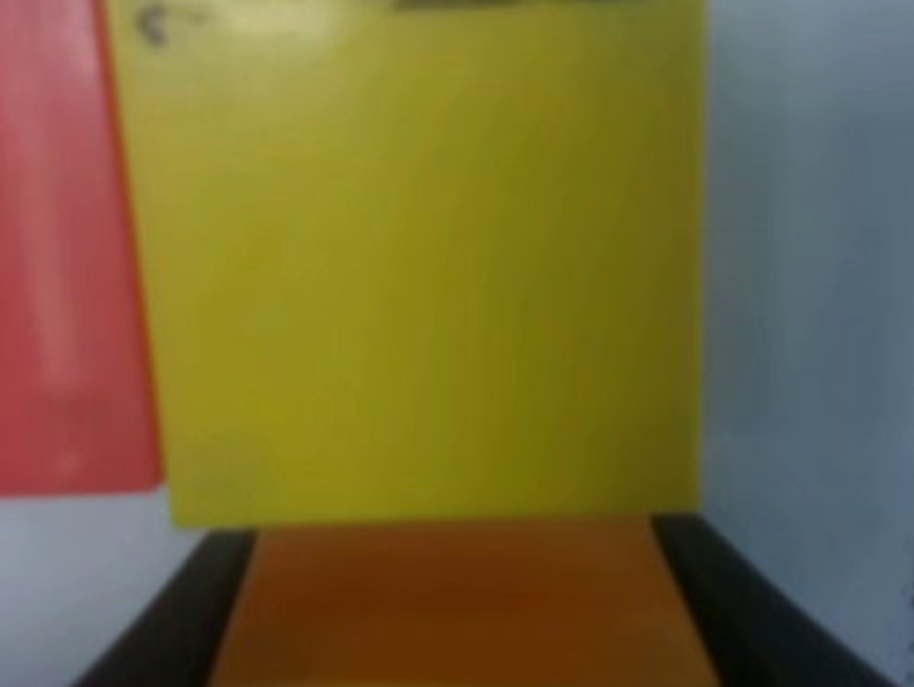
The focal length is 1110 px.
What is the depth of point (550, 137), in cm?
7.0
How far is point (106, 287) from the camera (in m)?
0.08
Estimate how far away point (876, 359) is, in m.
0.11
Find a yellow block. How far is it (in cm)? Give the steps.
Position in the image: (416, 184)
Endpoints: (142, 261), (700, 230)
Apparent size = √((700 − 142)² + (261 − 230)²) = 559 px
True size ≈ 3.7 cm
Distance = focal length × true size / apparent size = 1110 × 3.7 / 559 = 7.3 cm
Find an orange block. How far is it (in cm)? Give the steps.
Position in the image: (538, 627)
Endpoints: (230, 627), (694, 627)
Apparent size = 694 − 230 = 464 px
True size ≈ 3.8 cm
Distance = focal length × true size / apparent size = 1110 × 3.8 / 464 = 9.1 cm
